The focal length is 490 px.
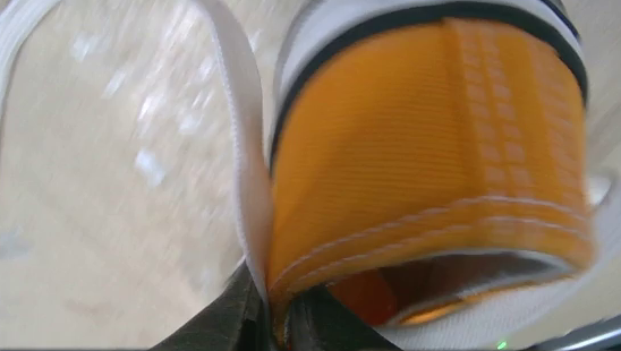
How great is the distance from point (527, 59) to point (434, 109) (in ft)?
0.077

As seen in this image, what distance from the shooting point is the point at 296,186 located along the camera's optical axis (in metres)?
0.109

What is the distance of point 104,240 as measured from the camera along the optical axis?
8.88 inches

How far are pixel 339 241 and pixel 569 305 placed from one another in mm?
174

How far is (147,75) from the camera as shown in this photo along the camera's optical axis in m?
0.161

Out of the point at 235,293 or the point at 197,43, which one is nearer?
the point at 235,293

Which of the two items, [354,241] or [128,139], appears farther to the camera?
[128,139]

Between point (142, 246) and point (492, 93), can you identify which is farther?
point (142, 246)

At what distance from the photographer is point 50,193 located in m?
0.206

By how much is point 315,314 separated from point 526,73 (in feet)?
0.210

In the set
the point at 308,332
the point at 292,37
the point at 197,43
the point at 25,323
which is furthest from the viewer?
the point at 25,323

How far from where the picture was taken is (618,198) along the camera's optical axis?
0.175m

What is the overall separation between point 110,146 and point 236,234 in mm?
64

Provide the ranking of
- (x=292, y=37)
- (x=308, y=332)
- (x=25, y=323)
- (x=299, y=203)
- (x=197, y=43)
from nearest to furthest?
1. (x=308, y=332)
2. (x=299, y=203)
3. (x=292, y=37)
4. (x=197, y=43)
5. (x=25, y=323)

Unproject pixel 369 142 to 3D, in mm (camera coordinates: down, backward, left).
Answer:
(-7, -101, -12)

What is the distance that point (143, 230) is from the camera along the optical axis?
21.7 centimetres

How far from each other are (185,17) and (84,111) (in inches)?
2.25

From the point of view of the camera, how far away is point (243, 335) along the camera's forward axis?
8.2 cm

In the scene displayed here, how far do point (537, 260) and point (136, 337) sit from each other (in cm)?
25.8

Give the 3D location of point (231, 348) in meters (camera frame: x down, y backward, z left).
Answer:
(0.027, -0.075, 0.012)

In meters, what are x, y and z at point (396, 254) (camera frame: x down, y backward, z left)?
(0.015, -0.094, -0.016)

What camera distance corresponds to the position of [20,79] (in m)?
0.167

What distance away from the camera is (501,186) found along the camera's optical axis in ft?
0.301
